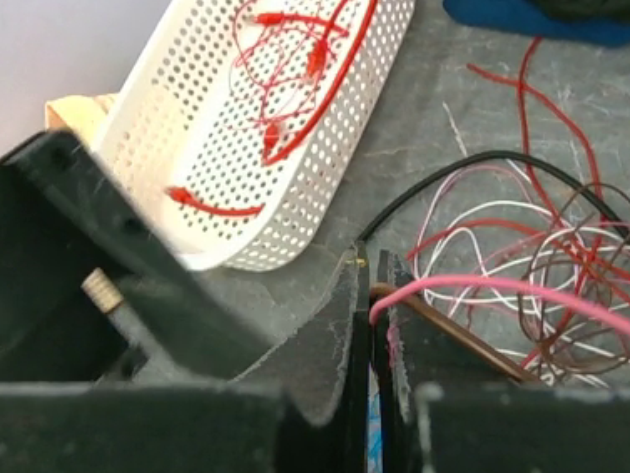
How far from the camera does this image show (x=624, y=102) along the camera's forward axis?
0.434 metres

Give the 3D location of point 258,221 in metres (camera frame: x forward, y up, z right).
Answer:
(0.462, 0.011, -0.038)

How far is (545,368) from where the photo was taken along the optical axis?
398mm

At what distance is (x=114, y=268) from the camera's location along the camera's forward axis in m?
0.234

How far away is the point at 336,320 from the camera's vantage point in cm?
10.3

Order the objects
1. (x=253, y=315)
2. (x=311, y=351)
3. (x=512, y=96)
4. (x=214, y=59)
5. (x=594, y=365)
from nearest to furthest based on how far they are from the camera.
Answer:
1. (x=311, y=351)
2. (x=594, y=365)
3. (x=512, y=96)
4. (x=253, y=315)
5. (x=214, y=59)

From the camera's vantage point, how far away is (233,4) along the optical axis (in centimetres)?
66.5

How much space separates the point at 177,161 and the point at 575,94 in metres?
0.383

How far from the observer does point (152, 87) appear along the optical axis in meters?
0.629

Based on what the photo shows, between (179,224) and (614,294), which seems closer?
(614,294)

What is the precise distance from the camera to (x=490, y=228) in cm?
45.7

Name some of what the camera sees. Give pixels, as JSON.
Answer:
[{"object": "pink cable", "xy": [575, 303]}]

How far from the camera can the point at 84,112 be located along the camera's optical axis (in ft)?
2.275

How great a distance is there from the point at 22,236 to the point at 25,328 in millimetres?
30

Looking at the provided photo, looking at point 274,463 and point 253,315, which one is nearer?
point 274,463

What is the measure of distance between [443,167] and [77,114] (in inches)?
16.06

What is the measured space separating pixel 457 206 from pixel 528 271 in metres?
0.082

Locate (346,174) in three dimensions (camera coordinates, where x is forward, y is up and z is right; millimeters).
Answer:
(546, 52, 27)
